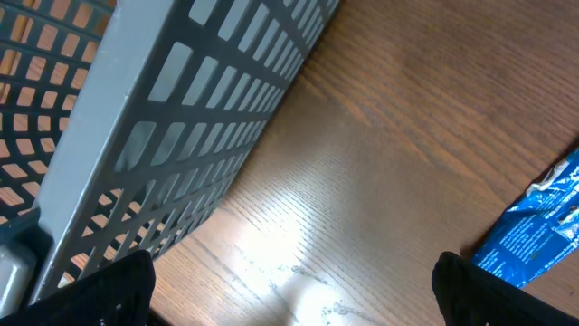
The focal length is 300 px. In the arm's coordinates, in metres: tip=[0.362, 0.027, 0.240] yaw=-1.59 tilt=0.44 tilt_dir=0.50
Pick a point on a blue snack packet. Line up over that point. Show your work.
Blue snack packet: pixel (534, 238)
Spot straight below the gripper: (340, 177)
Offset right in the image ~ 0.184 m
Offset up in the image ~ -0.047 m
Image right, in the arm's axes = (cos(yaw), sin(yaw)) = (cos(-1.59), sin(-1.59)) = (-0.019, -1.000)
Image up, in the arm's axes = (-sin(yaw), cos(yaw)) = (1.000, -0.019)
Move = offset right * image right + offset up * image up = 0.184 * (-0.019, -1.000) + (-0.047) * (1.000, -0.019) = (-0.050, -0.183) m
Target = tip + move = (0.362, 0.027) + (-0.050, -0.183) = (0.312, -0.156) m
Length of the move = sqrt((-0.050)**2 + (-0.183)**2) = 0.190 m
Already lined up (within 0.02 m)? 0.190 >= 0.02, so no
